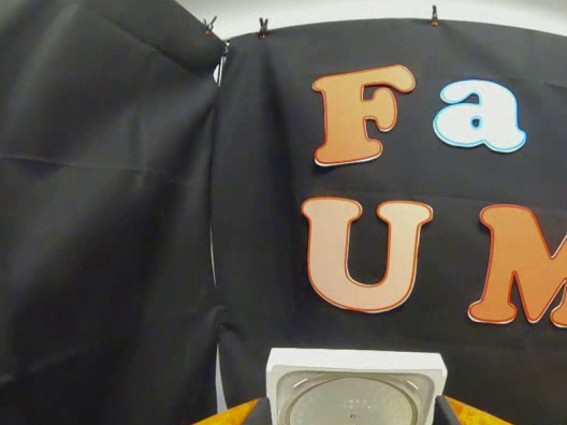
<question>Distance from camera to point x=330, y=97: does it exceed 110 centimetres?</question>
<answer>no</answer>
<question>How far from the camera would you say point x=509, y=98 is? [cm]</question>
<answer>69.4</answer>
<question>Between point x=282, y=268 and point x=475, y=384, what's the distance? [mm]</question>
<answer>613</answer>
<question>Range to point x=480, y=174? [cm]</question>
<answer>70.1</answer>
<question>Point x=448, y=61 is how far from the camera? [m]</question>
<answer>0.779</answer>
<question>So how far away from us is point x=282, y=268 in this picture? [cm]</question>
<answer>92.7</answer>
